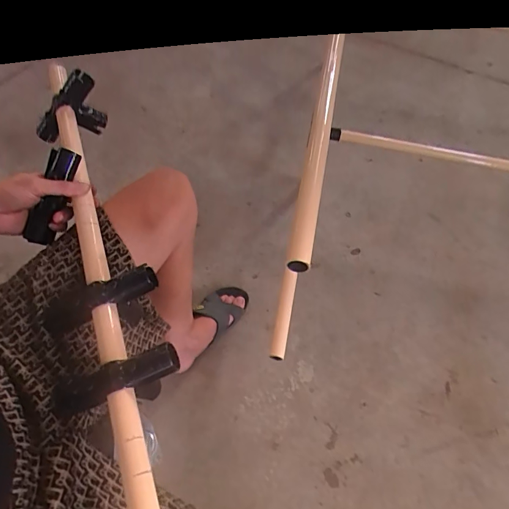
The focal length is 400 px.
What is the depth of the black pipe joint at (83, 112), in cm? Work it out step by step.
Endpoints: (89, 75), (40, 138)
Physical size ≈ 12.9 cm
Size in pixels = √((89 - 40)² + (138 - 75)²) = 80 px
Depth = focal length · physical size / size in pixels = 400 · 12.9 / 80 = 64.5 cm
